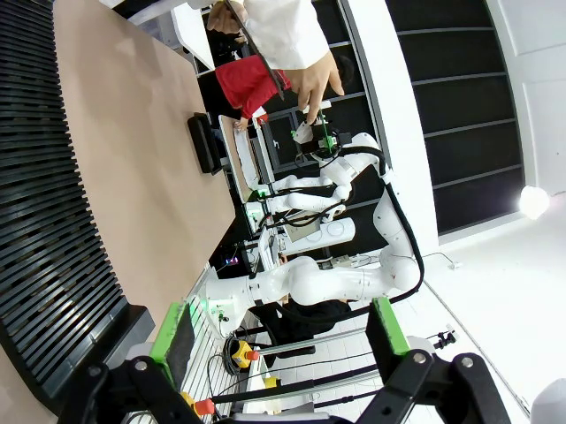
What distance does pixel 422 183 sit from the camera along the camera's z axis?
4.834 m

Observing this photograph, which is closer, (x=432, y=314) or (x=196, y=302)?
(x=196, y=302)

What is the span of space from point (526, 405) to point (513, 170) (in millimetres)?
4483

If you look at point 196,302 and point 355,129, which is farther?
point 355,129

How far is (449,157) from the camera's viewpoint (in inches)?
192.86

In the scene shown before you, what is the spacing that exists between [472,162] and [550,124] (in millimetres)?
1640

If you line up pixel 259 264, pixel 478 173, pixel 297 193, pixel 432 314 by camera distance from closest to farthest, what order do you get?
pixel 297 193
pixel 259 264
pixel 432 314
pixel 478 173

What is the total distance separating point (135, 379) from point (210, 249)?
2.385 feet

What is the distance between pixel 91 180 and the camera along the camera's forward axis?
0.368 m

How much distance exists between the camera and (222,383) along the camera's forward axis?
0.949m

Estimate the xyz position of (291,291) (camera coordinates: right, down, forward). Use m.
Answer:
(0.028, 0.244, 1.035)

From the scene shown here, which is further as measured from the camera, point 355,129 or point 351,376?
point 355,129

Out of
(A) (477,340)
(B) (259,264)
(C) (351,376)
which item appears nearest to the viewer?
(C) (351,376)

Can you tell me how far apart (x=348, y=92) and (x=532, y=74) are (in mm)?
3240

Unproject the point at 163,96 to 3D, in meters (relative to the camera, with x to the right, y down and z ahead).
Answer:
(-0.288, -0.289, 0.699)

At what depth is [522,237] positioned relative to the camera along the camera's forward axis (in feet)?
14.513

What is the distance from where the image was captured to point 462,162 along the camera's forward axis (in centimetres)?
491.6

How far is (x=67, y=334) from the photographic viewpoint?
0.765ft

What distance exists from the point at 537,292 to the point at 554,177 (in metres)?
2.298

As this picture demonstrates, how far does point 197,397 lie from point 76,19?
35.69 inches

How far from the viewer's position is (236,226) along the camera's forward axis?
212.4cm

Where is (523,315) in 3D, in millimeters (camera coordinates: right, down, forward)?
(2893, 1189, 2942)

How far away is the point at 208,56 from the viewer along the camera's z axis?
1.428m
